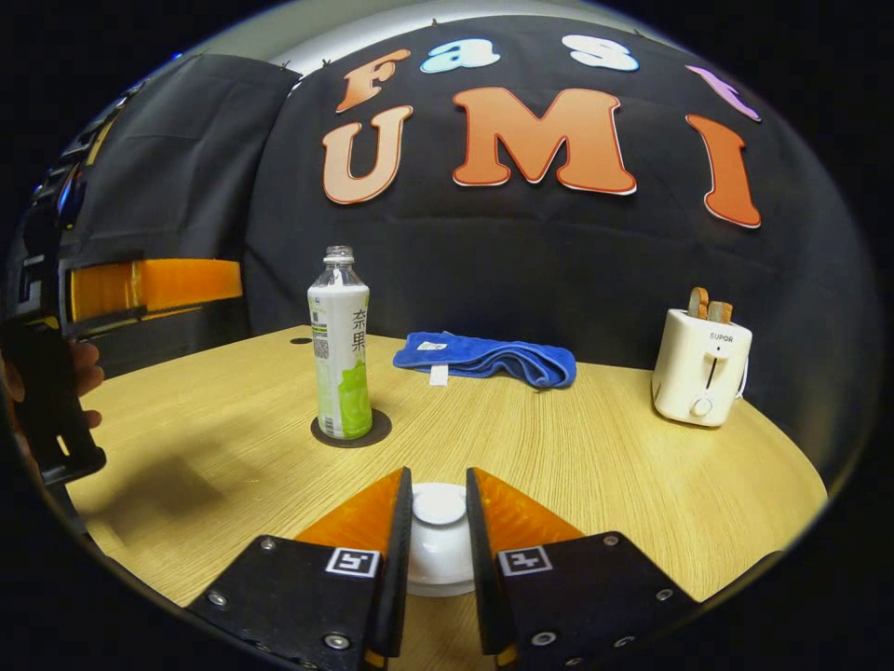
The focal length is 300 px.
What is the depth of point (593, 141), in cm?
37.4
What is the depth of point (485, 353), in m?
0.498
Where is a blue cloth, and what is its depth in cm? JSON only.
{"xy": [540, 364], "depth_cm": 44.8}
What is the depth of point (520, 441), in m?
0.298
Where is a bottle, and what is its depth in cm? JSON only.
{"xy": [338, 294], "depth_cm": 24.9}
